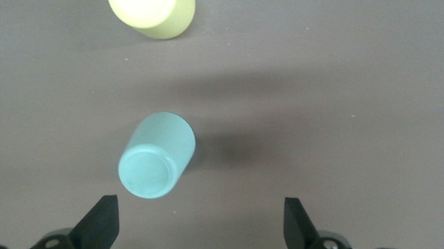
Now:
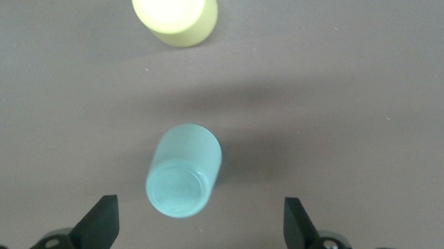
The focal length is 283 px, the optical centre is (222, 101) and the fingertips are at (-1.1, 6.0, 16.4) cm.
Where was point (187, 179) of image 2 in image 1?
[156, 164]
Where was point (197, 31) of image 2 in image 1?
[171, 26]
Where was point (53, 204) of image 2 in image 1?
[35, 184]
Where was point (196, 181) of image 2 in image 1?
[164, 166]
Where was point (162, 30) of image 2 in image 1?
[136, 24]
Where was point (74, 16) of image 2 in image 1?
[58, 5]
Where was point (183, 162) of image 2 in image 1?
[154, 148]
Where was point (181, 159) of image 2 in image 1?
[153, 145]
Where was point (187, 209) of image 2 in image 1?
[156, 191]
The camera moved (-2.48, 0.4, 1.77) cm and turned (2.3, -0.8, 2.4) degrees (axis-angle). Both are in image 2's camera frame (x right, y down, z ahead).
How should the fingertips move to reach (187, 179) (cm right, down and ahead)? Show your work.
Match in image 1: (156, 164)
Lens distortion: small
Corrected for the turn = (156, 164) rotated by (-2.3, 0.8, -2.4) degrees = (162, 178)
Parallax in x = 162 − 187 = -25 px
Pixels from centre = 162 − 222 = -60 px
Depth = (focal length × move right − pixels from centre × move ahead) ÷ parallax = (283 × (-2.48) − (-60) × 1.77) ÷ (-25) = (-701.84 − (-106.2)) ÷ (-25) = -595.64 ÷ (-25) = 23.8 cm
Right of the camera = (x − centre x) × depth ÷ focal length = (187 − 222) × 23.8 ÷ 283 = -2.9 cm
Down from the camera = (y − centre y) × depth ÷ focal length = (179 − 101) × 23.8 ÷ 283 = 6.6 cm
From the fingertips = (right, down, depth) − fingertips = (-2.9, 6.6, 23.8) − (-1.1, 6.0, 16.4) = (-1.8, 0.6, 7.4) cm
Is that point where the fingertips would close? no
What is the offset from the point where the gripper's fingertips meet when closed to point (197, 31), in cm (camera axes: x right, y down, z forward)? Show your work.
Match in image 1: (171, 26)
Lens distortion: small
Corrected for the turn = (171, 26) rotated by (-2.3, 0.8, -2.4) degrees = (173, 40)
Parallax in x = 173 − 197 = -24 px
Pixels from centre = 173 − 222 = -49 px
Depth = (focal length × move right − pixels from centre × move ahead) ÷ parallax = (283 × (-2.48) − (-49) × 1.77) ÷ (-24) = (-701.84 − (-86.73)) ÷ (-24) = -615.11 ÷ (-24) = 25.6 cm
Right of the camera = (x − centre x) × depth ÷ focal length = (197 − 222) × 25.6 ÷ 283 = -2.3 cm
Down from the camera = (y − centre y) × depth ÷ focal length = (31 − 101) × 25.6 ÷ 283 = -6.3 cm
From the fingertips = (right, down, depth) − fingertips = (-2.3, -6.3, 25.6) − (-1.1, 6.0, 16.4) = (-1.2, -12.3, 9.2) cm
Is that point where the fingertips would close? no
